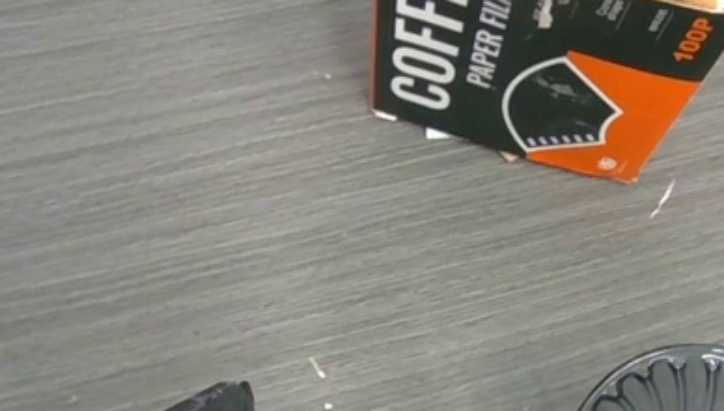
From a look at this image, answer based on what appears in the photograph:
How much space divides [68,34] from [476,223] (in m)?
0.214

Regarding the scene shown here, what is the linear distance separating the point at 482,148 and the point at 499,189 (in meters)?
0.023

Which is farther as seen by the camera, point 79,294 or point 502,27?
point 79,294

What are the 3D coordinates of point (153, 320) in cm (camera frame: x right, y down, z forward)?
(-8.8, 5.1, 36.7)

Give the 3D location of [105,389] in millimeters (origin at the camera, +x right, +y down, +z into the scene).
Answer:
(-106, 79, 356)

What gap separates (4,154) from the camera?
1.307ft

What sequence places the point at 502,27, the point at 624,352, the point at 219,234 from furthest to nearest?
the point at 219,234, the point at 624,352, the point at 502,27

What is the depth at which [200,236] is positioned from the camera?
1.254 feet

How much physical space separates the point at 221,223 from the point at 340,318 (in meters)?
0.070

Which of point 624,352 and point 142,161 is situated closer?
point 624,352

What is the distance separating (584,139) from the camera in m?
0.361

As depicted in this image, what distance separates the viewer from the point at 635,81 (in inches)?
12.49

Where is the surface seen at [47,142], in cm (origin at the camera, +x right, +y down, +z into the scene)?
(-13.9, -2.6, 40.0)

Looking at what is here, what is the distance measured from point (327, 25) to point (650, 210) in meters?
0.186

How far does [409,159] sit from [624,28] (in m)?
0.134

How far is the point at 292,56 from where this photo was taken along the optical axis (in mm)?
418

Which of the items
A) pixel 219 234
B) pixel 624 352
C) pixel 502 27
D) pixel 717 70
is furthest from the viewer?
pixel 717 70

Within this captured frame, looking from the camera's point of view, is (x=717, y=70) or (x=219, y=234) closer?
(x=219, y=234)

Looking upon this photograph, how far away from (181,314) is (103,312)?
0.107 ft

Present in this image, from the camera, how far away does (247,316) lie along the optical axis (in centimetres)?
36.7

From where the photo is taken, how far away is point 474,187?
0.390 m

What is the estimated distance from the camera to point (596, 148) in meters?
0.365

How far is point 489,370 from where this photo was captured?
35.5 cm
